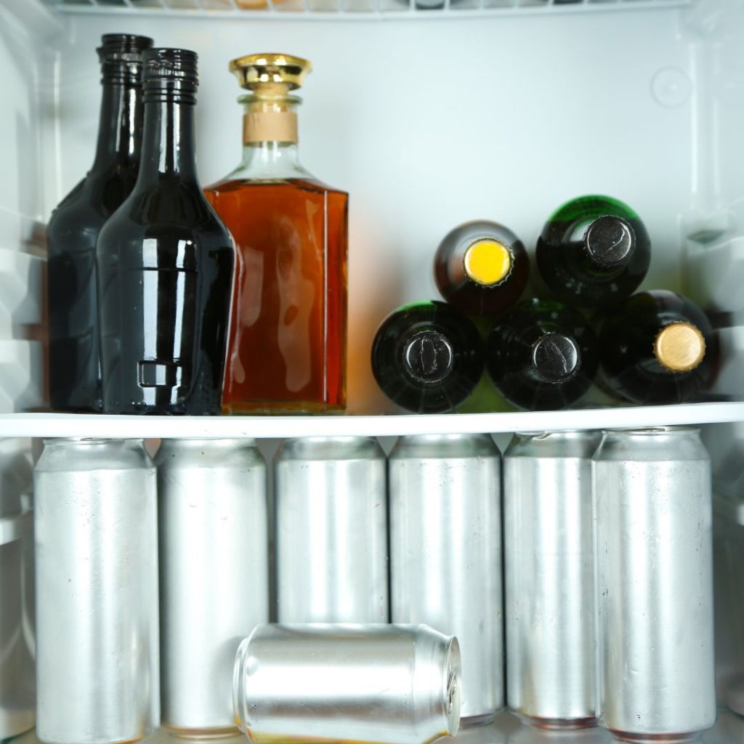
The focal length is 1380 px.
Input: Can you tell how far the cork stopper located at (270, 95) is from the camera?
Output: About 84.9 centimeters.
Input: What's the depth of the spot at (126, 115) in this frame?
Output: About 86.4 centimeters.
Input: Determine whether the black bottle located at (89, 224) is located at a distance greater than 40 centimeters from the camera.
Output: Yes.
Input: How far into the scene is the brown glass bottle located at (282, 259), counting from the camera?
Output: About 85.2 centimeters.
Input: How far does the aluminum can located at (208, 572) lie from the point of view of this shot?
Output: About 79.4 centimeters.
